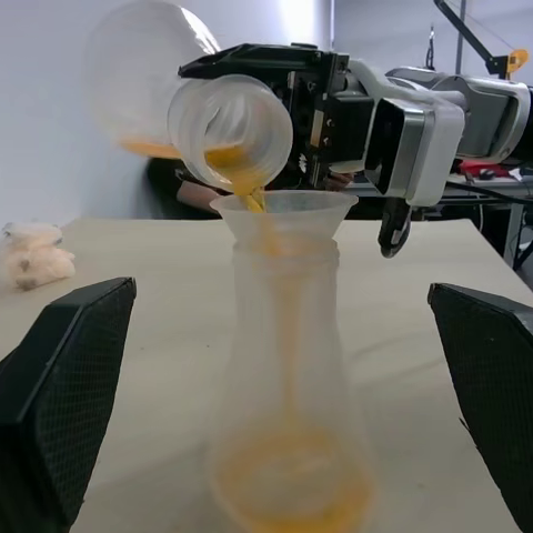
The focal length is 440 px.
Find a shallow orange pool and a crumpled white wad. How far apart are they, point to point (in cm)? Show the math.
Shallow orange pool: pixel (291, 493), depth ~ 22.6 cm
Crumpled white wad: pixel (34, 261), depth ~ 55.7 cm
Offset across the image ~ 32.1 cm
Depth offset = 55.7 - 22.6 = 33.1 cm
Straight-line distance = sqrt(offset across the image**2 + depth offset**2) = sqrt(32.1**2 + 33.1**2) = 46.1 cm
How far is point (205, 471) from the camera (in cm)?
24.4
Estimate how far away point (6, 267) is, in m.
0.57
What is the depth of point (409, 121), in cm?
18.7
